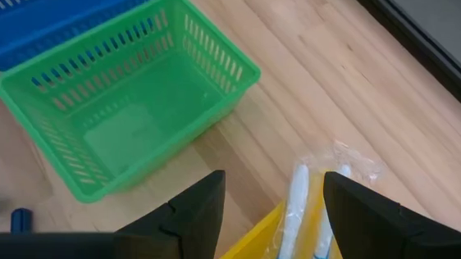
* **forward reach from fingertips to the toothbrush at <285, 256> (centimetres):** 3.3
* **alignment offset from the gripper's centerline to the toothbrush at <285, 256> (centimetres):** 0.8 right, then 7.3 down
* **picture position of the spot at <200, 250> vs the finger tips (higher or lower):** lower
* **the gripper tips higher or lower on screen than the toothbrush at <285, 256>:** higher
